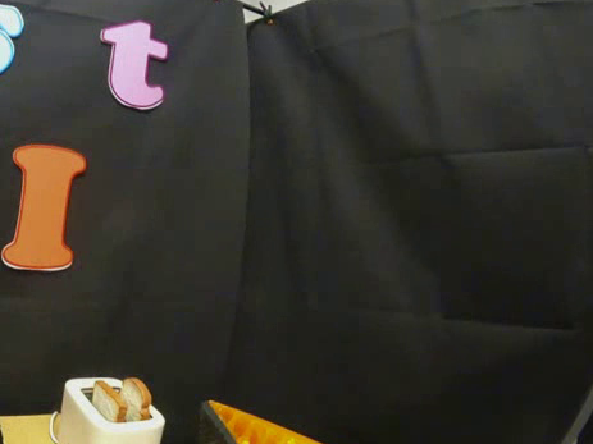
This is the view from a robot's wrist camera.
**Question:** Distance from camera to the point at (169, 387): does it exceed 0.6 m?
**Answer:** yes

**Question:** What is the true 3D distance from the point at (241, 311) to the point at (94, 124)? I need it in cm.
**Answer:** 66

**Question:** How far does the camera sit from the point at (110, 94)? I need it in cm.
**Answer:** 88

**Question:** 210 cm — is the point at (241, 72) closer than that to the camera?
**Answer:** yes

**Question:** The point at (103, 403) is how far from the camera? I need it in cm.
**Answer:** 53

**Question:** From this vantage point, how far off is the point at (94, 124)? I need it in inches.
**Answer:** 33

